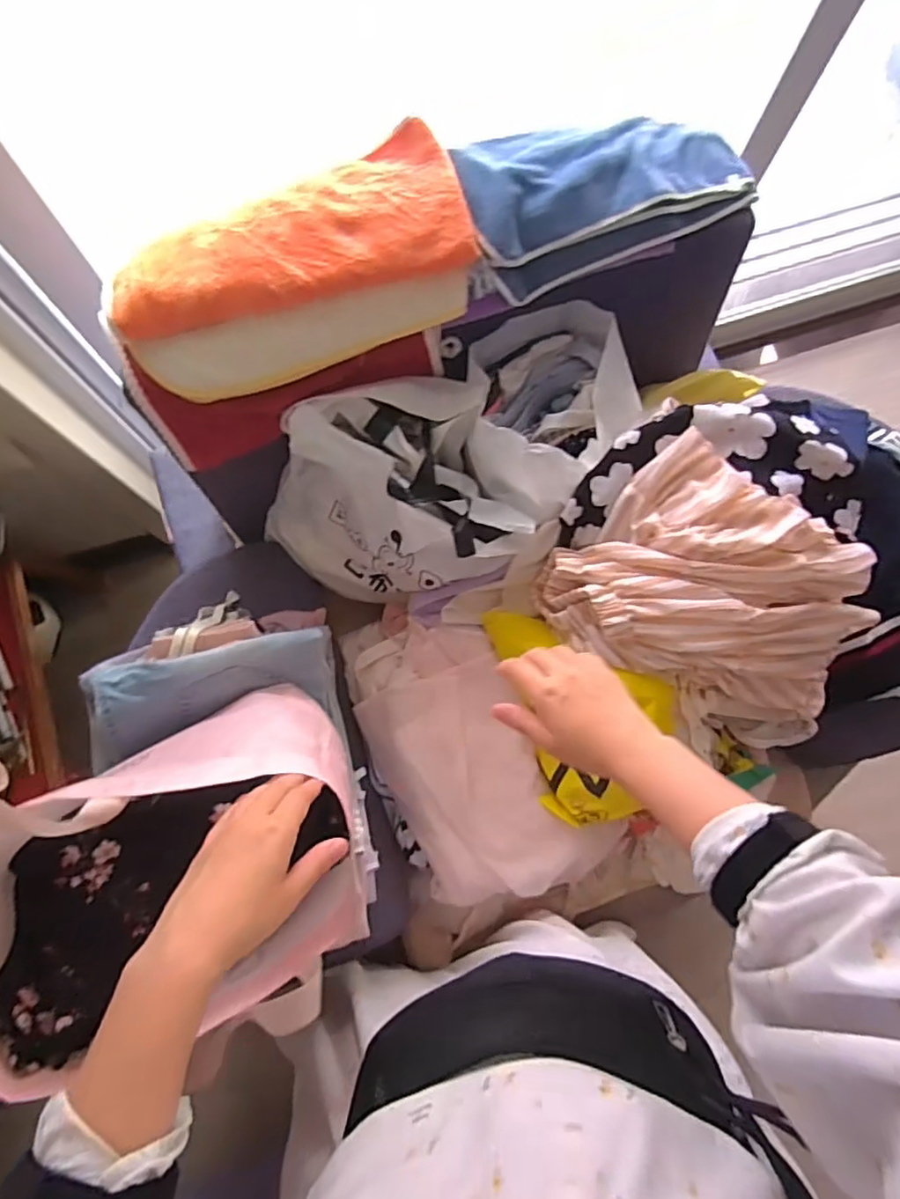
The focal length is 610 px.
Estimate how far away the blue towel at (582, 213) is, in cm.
69.1
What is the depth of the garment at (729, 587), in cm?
69.2
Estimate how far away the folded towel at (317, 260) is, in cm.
66.5
